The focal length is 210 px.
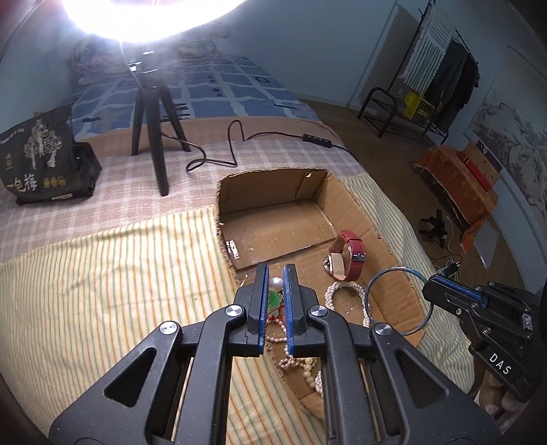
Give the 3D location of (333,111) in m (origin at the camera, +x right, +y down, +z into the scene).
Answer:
(0.515, -0.915, 1.633)

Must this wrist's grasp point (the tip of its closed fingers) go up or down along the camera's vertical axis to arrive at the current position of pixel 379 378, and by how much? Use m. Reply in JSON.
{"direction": "down", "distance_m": 0.017}

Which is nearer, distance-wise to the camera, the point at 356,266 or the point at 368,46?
the point at 356,266

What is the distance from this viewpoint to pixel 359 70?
4.925 feet

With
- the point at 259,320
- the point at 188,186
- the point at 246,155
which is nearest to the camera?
the point at 259,320

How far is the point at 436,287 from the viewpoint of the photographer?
11.9cm

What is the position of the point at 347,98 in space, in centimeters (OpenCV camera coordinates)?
(72.6, -115.8, 176.1)

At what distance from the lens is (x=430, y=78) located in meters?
1.241

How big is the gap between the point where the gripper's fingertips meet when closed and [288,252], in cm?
12.8

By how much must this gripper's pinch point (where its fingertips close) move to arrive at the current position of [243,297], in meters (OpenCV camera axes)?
(-0.014, 0.002, -0.041)

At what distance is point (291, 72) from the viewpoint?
1.407 m

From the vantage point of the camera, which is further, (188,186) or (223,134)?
(223,134)

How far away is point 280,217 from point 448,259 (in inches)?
43.72

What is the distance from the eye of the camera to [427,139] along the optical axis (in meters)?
2.300

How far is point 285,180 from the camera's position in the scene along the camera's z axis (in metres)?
0.277

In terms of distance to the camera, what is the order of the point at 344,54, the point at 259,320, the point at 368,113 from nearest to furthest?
the point at 259,320, the point at 344,54, the point at 368,113

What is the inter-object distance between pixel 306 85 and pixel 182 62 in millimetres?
1172

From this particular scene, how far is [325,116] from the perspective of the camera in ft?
4.908

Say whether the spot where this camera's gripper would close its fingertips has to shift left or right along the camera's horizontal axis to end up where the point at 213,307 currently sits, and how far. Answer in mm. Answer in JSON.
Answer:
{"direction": "left", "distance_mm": 62}

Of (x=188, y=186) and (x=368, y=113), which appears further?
(x=368, y=113)

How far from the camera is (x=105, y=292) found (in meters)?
0.168

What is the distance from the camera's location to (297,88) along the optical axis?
1.552m

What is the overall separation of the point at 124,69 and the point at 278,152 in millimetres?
869

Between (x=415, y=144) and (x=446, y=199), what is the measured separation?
3.216ft

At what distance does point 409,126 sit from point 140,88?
2800 mm

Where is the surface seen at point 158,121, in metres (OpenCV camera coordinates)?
(-0.154, -0.127, 0.229)

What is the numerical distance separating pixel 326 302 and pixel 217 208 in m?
0.158
